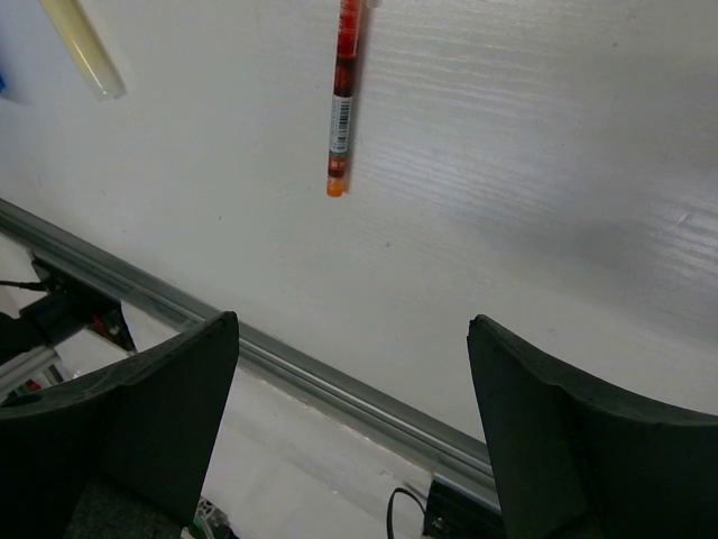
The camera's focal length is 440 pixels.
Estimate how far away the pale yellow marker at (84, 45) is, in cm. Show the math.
True size ≈ 2.2 cm
Opposite edges: (71, 53), (98, 38)
Apparent size = √((98 − 71)² + (53 − 38)²) = 31 px
Depth = focal length × true size / apparent size = 440 × 2.2 / 31 = 31.2 cm
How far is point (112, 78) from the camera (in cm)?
31.1
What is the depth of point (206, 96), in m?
0.27
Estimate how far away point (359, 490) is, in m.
0.44
